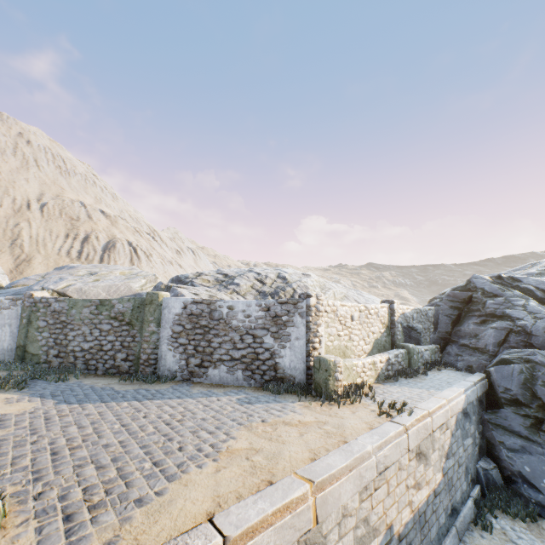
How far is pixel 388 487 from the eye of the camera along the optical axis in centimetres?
525

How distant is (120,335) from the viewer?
10695 millimetres

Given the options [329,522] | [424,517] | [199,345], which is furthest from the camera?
[199,345]

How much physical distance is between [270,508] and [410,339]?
42.6 feet

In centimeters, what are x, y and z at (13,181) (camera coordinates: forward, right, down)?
(4712, -4484, -1568)

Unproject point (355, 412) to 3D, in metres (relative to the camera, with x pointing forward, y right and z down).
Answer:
(7.03, 2.14, 3.61)

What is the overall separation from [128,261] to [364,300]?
35190 millimetres

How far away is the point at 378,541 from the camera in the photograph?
15.9 feet

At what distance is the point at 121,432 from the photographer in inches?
223

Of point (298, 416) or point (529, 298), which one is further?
point (529, 298)

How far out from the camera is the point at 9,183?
4609cm

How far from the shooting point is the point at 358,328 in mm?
11180

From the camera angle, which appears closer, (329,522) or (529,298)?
(329,522)

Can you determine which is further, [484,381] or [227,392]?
[484,381]

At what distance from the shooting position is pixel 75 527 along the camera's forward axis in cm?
319

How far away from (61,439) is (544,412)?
45.6 feet

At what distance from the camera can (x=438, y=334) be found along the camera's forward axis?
15047mm

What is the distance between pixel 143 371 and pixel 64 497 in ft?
22.1

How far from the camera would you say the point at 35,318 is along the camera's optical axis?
38.5ft

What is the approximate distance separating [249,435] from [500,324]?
38.9 feet

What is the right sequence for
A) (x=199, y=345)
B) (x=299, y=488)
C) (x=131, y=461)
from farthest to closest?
(x=199, y=345), (x=131, y=461), (x=299, y=488)

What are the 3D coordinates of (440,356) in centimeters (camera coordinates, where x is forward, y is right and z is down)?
(1480, 914, 456)

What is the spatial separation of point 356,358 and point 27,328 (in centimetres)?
1368
